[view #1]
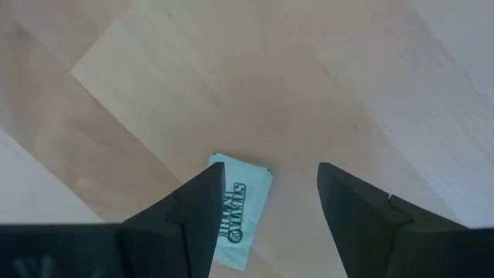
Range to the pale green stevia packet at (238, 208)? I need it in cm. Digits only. 13.4
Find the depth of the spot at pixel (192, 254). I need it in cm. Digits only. 6.7
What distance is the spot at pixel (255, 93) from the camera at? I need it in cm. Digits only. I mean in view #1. 12.5
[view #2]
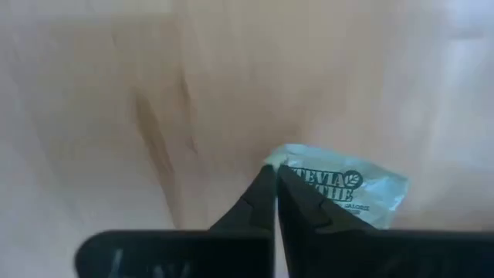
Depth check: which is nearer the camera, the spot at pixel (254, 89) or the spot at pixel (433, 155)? spot at pixel (254, 89)
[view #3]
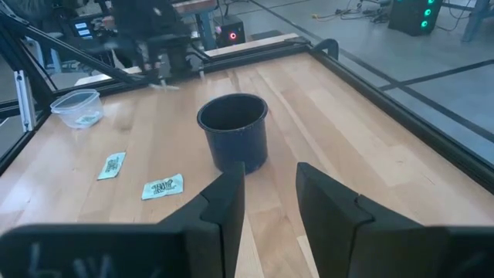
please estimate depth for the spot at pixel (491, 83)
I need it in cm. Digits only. 204.6
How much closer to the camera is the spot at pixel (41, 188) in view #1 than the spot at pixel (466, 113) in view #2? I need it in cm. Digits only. 2.7
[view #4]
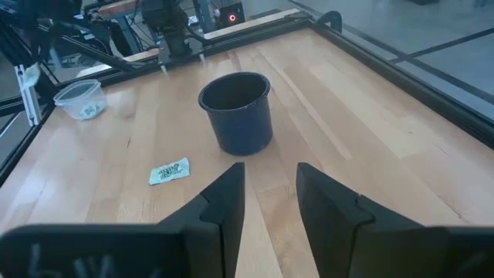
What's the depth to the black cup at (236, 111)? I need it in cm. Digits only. 31.3
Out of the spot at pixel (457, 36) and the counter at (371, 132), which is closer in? counter at (371, 132)
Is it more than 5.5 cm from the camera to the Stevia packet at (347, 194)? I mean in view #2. Yep.
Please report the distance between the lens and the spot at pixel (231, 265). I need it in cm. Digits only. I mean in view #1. 13.9
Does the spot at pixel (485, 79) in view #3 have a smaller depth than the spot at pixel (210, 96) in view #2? Nope.
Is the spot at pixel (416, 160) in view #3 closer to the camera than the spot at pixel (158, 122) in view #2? Nope.
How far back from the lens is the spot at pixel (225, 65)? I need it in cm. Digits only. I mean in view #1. 12.3
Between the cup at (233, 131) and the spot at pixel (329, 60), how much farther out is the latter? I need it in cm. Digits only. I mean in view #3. 31.0
